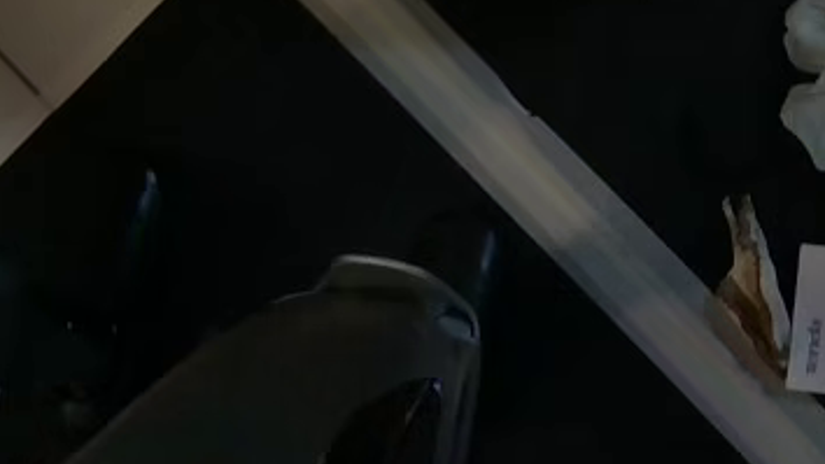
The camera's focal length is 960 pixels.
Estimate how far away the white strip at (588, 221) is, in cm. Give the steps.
Actual span ≈ 5.9 cm
Opposite edges: (552, 257), (614, 197)
Apparent span = √((614 - 552)² + (257 - 197)²) = 86 px
Depth = focal length · actual span / apparent span = 960 · 5.9 / 86 = 65.9 cm
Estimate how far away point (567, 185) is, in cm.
65.7
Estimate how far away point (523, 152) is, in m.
0.653
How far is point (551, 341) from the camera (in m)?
0.668
